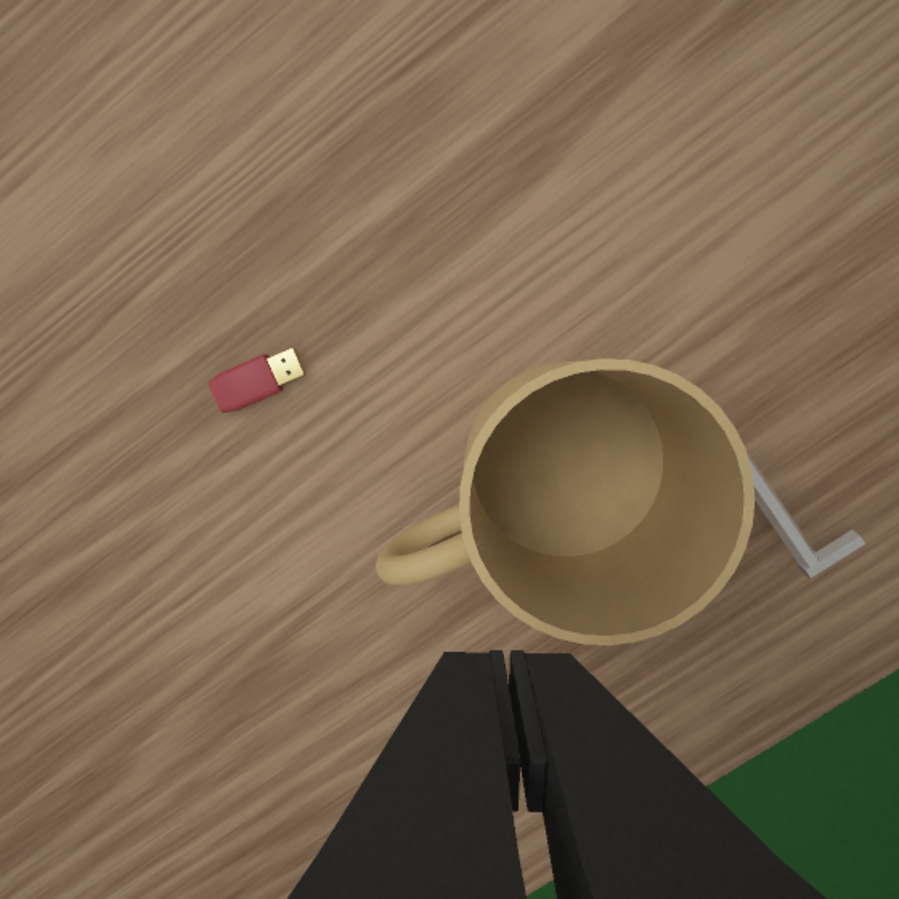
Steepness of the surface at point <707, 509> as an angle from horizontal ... 90 deg
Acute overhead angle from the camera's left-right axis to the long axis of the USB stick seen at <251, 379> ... 23 deg
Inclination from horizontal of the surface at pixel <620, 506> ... 0 deg
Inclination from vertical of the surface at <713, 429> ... 1 deg
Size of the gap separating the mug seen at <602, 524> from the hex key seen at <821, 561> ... 2.2 cm
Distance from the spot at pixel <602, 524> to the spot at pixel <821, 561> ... 8.9 cm
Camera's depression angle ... 82 deg
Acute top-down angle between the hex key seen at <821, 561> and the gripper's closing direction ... 53 deg
